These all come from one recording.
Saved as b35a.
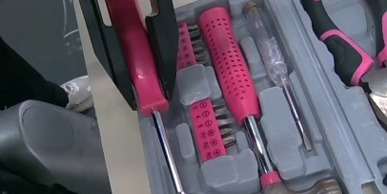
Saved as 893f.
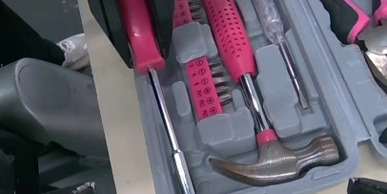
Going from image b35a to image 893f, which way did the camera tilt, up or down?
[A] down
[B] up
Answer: A
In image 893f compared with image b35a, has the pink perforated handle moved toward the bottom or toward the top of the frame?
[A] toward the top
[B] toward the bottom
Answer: A
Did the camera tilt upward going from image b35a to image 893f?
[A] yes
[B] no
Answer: B
